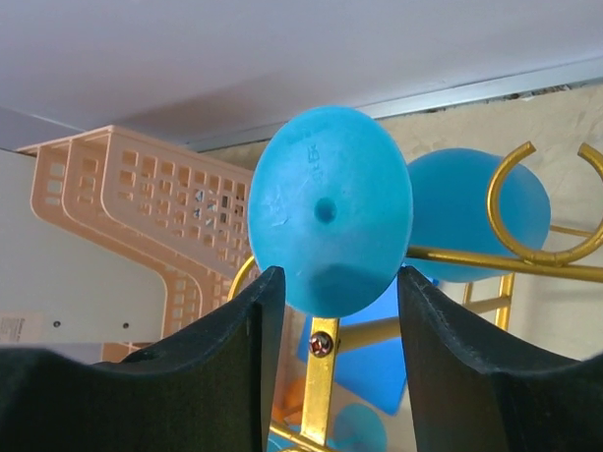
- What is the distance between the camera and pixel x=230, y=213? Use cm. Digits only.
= 52.7
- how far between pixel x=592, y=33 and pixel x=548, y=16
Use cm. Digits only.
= 5.7
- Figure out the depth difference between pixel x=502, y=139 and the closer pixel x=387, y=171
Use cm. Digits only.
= 30.9
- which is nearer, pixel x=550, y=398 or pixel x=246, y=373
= pixel x=550, y=398
